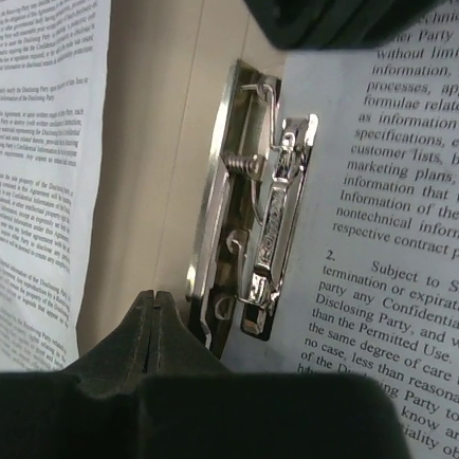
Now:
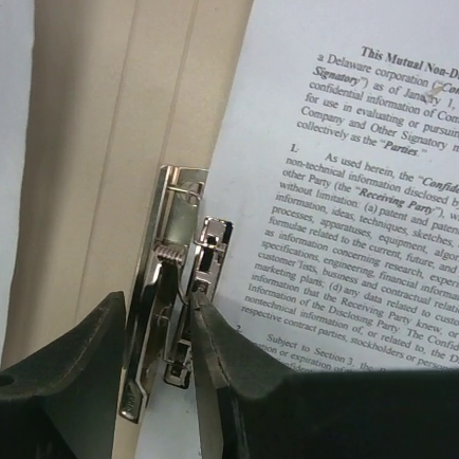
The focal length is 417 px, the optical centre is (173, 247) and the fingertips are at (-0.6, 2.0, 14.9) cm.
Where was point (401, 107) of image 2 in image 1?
out of view
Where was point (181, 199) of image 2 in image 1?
[257, 98]
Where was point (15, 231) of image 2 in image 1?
[99, 154]
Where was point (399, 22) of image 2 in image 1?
out of view
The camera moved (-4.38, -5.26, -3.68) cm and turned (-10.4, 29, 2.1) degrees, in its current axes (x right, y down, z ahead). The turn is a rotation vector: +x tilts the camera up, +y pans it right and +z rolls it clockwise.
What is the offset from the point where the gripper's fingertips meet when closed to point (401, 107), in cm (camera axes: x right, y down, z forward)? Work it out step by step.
Match in image 1: out of view, so can't triangulate
Estimated depth: about 13.8 cm
Right of the camera: about 7.7 cm
Down from the camera: about -4.7 cm
From the fingertips = (right, down, depth) - fingertips = (7.7, -4.7, 13.8) - (-0.6, 2.0, 14.9) = (8.3, -6.7, -1.1) cm
Between the fingers? no
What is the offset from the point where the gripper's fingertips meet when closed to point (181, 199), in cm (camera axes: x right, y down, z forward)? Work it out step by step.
Match in image 1: (257, 98)
Lens distortion: small
With the camera's turn undone = (257, 98) rotated by (10.4, -29, -2.1) degrees = (30, -2)
Parallax in y = -2 - 199 = -201 px
Pixels from centre = -2 - 247 = -249 px
Depth = (focal length * move down - pixels from centre * move ahead) / parallax = (417 * (-5.26) - (-249) * (-3.68)) / (-201) = (-2193.42 - 916.32) / (-201) = -3109.74 / (-201) = 15.5 cm
Right of the camera = (x - centre x) * depth / focal length = (181 - 173) * 15.5 / 417 = 0.3 cm
Down from the camera = (y - centre y) * depth / focal length = (199 - 247) * 15.5 / 417 = -1.8 cm
From the fingertips = (right, down, depth) - fingertips = (0.3, -1.8, 15.5) - (-0.6, 2.0, 14.9) = (0.9, -3.8, 0.6) cm
Between the fingers? no
